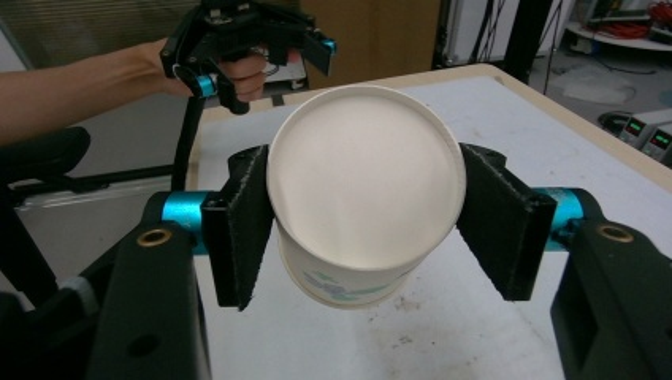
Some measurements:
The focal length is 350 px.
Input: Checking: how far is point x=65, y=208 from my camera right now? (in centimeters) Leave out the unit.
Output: 132
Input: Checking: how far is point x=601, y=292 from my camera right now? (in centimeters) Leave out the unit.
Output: 6
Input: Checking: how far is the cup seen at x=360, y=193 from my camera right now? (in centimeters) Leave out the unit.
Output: 10
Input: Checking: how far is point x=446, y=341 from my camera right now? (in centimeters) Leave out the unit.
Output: 26
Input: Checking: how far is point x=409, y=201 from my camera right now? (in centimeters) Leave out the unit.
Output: 9
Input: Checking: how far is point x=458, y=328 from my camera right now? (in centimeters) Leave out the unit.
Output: 27
